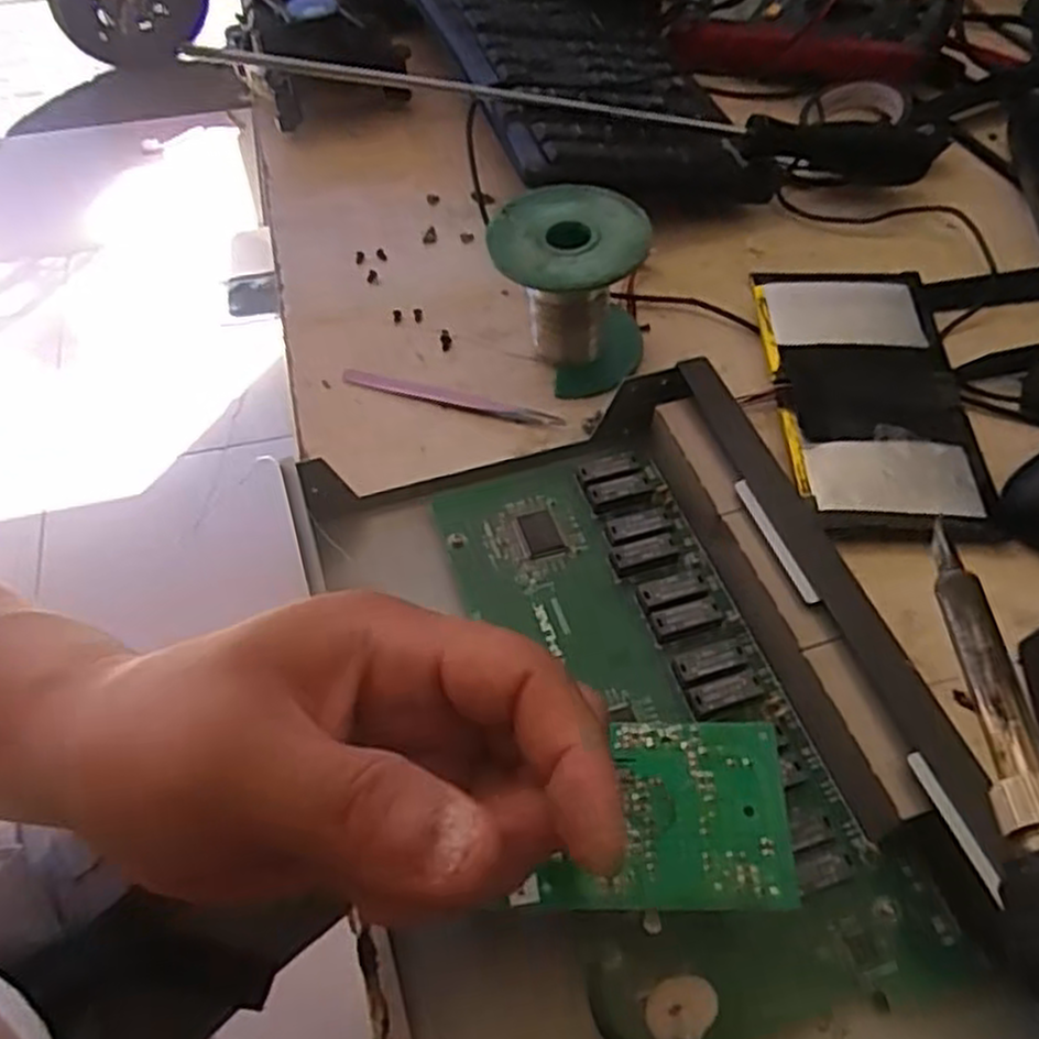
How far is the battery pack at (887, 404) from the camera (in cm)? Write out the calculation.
Edges: (840, 274), (906, 530)
Real span parallel to the image plane ≈ 11.7 cm
Span in pixels = √((906 − 840)² + (530 − 274)²) = 264 px
Focal length ≈ 860 px
Distance from the camera = focal length × real span / span in pixels = 860 × 11.7 / 264 = 38.1 cm
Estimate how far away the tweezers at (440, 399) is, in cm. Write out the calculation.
Edges: (342, 375), (563, 424)
Real span parallel to the image plane ≈ 10.3 cm
Span in pixels = √((563 − 342)² + (424 − 375)²) = 226 px
Distance from the camera = focal length × real span / span in pixels = 860 × 10.3 / 226 = 39.2 cm
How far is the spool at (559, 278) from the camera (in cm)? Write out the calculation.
Edges: (565, 184), (565, 400)
Real span parallel to the image plane ≈ 9.7 cm
Span in pixels = 400 − 184 = 216 px
Distance from the camera = focal length × real span / span in pixels = 860 × 9.7 / 216 = 38.6 cm
